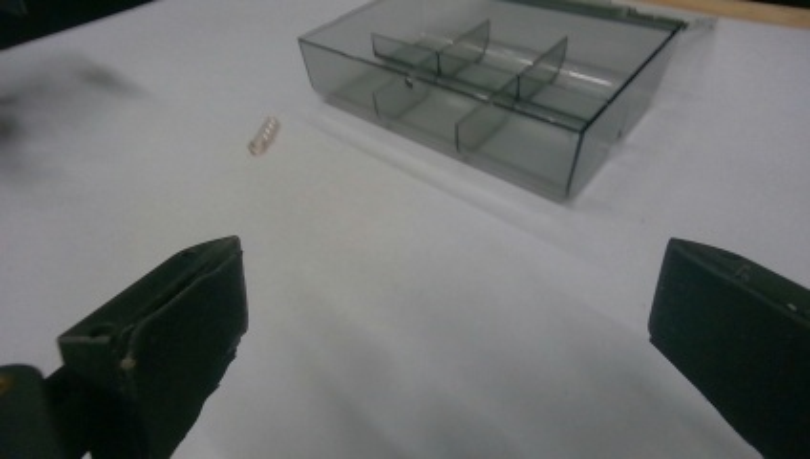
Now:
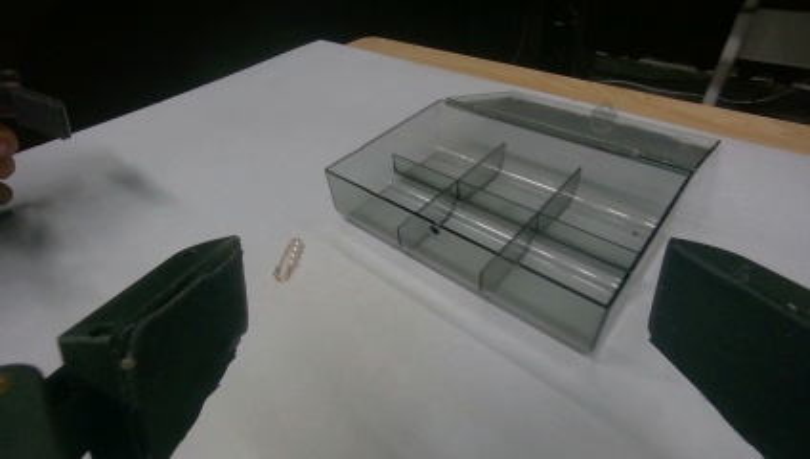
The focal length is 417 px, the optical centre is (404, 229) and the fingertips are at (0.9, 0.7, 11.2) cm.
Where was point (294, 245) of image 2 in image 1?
[270, 123]
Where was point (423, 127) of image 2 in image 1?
[404, 8]
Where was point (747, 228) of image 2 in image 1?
[738, 95]
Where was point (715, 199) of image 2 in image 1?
[707, 73]
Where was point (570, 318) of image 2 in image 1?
[548, 172]
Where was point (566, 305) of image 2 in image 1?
[545, 160]
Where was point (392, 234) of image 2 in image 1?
[369, 103]
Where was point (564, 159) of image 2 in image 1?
[549, 35]
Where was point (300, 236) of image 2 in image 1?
[276, 115]
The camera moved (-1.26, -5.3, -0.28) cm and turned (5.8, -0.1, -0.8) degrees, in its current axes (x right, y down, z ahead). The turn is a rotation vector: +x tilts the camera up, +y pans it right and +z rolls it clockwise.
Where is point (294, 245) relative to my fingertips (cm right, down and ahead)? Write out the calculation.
Match in image 1: (270, 123)
Lens distortion: small
With the camera's turn undone = (270, 123) rotated by (-5.8, 0.1, 0.8) degrees = (275, 165)
Disparity in y = 165 - 245 = -80 px
Pixels from centre = 165 - 229 = -64 px
Depth = (focal length * move down - pixels from centre * move ahead) / disparity = (417 * (-5.3) - (-64) * (-0.28)) / (-80) = (-2210.1 - 17.92) / (-80) = -2228.02 / (-80) = 27.9 cm
Right of the camera = (x - centre x) * depth / focal length = (294 - 404) * 27.9 / 417 = -7.4 cm
Down from the camera = (y - centre y) * depth / focal length = (245 - 229) * 27.9 / 417 = 1.1 cm
From the fingertips = (right, down, depth) - fingertips = (-7.4, 1.1, 27.9) - (0.9, 0.7, 11.2) = (-8.3, 0.4, 16.7) cm
Between the fingers? no
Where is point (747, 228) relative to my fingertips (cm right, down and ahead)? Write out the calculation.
Match in image 1: (738, 95)
Lens distortion: small
With the camera's turn undone = (738, 95) rotated by (-5.8, 0.1, 0.8) degrees = (732, 145)
Disparity in y = 145 - 228 = -83 px
Pixels from centre = 145 - 229 = -84 px
Depth = (focal length * move down - pixels from centre * move ahead) / disparity = (417 * (-5.3) - (-84) * (-0.28)) / (-83) = (-2210.1 - 23.52) / (-83) = -2233.62 / (-83) = 26.9 cm
Right of the camera ≈ 22.4 cm
Down from the camera ≈ 0.0 cm
From the fingertips = (right, down, depth) - fingertips = (22.4, 0.0, 26.9) - (0.9, 0.7, 11.2) = (21.5, -0.7, 15.7) cm
Between the fingers? no
